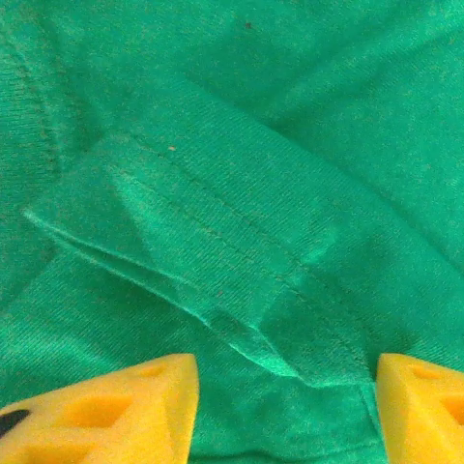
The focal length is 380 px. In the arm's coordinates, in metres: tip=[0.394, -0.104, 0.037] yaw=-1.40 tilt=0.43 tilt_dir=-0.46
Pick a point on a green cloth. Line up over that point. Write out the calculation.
Green cloth: pixel (283, 190)
Spot straight below the gripper: (284, 372)
Offset right in the picture ≈ 0.001 m
Offset up in the picture ≈ 0.045 m
Picture right, in the arm's axes = (cos(yaw), sin(yaw)) = (cos(-1.40), sin(-1.40)) = (0.170, -0.985)
Picture up, in the arm's axes = (-sin(yaw), cos(yaw)) = (0.985, 0.170)
Move = offset right · picture right + offset up · picture up = 0.001 · (0.170, -0.985) + 0.045 · (0.985, 0.170) = (0.044, 0.007) m
Target = tip + move = (0.394, -0.104) + (0.044, 0.007) = (0.438, -0.097) m
Distance to move = √(0.044² + 0.007²) = 0.045 m
Already lined up (within 0.02 m)? 0.045 ≥ 0.02, so no
